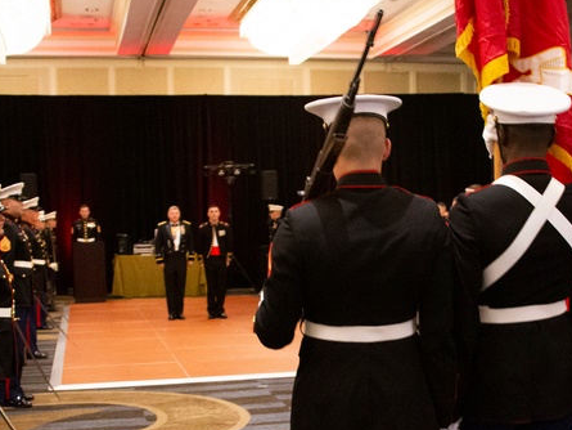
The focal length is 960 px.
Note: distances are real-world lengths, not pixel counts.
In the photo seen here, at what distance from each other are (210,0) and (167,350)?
6.15m

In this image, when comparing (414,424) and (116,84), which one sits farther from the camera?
(116,84)

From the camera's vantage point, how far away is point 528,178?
8.70ft

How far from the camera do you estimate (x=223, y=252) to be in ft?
45.8

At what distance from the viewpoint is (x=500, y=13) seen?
10.9 feet

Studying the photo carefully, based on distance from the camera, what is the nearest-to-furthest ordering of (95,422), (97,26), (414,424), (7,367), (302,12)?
1. (414,424)
2. (7,367)
3. (95,422)
4. (302,12)
5. (97,26)

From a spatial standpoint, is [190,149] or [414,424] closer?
[414,424]

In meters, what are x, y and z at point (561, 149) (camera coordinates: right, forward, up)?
(0.93, 3.21, 0.22)

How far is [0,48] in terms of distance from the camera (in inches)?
556

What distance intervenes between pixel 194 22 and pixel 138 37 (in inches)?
44.4

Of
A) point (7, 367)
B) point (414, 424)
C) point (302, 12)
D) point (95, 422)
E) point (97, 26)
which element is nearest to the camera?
point (414, 424)

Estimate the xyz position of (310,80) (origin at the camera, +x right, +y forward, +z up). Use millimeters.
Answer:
(467, 18054, 2471)

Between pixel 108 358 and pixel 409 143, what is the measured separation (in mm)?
9842

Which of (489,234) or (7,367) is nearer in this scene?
(489,234)

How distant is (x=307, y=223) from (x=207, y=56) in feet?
49.8

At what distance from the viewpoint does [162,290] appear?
16.7m

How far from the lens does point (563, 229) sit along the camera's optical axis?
261 cm

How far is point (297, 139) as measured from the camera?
18132 mm

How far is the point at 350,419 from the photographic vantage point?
2.48 meters

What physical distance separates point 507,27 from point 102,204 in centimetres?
1509

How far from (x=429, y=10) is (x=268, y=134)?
4.88 m

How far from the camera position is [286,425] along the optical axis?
648cm

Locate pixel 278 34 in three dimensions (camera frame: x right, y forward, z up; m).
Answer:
(-0.10, 14.91, 2.73)
